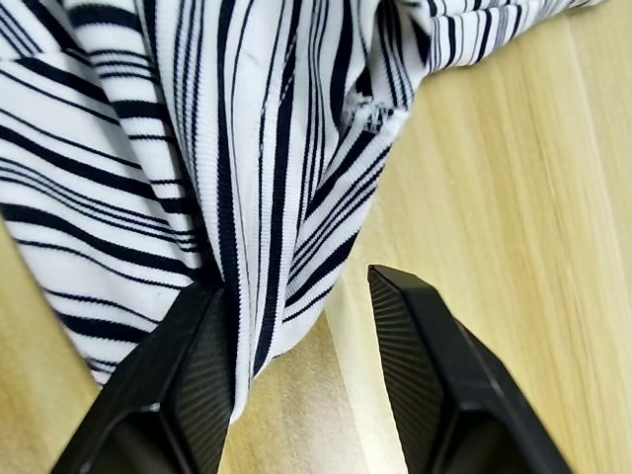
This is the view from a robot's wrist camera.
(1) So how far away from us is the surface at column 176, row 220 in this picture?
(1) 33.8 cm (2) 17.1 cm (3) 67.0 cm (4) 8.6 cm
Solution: (4) 8.6 cm
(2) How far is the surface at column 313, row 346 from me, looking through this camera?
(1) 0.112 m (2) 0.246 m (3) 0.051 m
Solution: (1) 0.112 m
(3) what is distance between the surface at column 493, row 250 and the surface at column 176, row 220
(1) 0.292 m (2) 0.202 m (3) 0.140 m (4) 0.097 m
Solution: (3) 0.140 m
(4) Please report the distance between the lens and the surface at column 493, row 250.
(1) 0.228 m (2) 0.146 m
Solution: (2) 0.146 m
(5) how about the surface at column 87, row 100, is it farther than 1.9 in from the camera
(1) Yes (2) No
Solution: (1) Yes
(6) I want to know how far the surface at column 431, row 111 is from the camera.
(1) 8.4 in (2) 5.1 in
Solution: (2) 5.1 in
